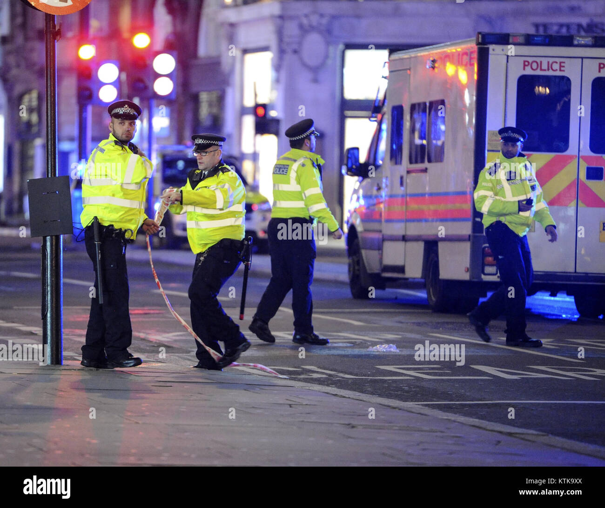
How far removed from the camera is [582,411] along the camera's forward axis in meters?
7.77

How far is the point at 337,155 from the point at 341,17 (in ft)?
12.4

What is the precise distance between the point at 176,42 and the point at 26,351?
103 feet

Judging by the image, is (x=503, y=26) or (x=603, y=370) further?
(x=503, y=26)

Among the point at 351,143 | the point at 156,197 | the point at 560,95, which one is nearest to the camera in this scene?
the point at 560,95

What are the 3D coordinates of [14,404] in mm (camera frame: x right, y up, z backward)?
(-1681, -875, -7250)

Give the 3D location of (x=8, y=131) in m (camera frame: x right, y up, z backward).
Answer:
(-11.37, 4.75, -48.12)

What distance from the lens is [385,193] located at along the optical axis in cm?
1517

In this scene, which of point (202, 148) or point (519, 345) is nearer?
point (202, 148)

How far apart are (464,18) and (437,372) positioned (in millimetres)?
25333

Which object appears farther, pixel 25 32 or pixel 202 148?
pixel 25 32

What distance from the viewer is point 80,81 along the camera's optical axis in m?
21.7

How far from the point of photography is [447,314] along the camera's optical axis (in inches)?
558

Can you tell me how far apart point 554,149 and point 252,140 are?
23742mm

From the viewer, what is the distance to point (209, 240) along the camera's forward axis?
29.8 ft

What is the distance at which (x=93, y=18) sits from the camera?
4578 cm

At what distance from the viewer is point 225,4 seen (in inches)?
1492

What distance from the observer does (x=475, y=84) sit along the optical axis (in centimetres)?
1317

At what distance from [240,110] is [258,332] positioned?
26258mm

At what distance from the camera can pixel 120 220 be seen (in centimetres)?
885

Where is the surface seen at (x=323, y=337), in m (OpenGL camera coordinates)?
(0.20, -0.79, -11.79)

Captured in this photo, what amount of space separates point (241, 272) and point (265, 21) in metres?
16.5

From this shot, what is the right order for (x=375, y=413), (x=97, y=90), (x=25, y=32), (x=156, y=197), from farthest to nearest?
(x=25, y=32), (x=156, y=197), (x=97, y=90), (x=375, y=413)
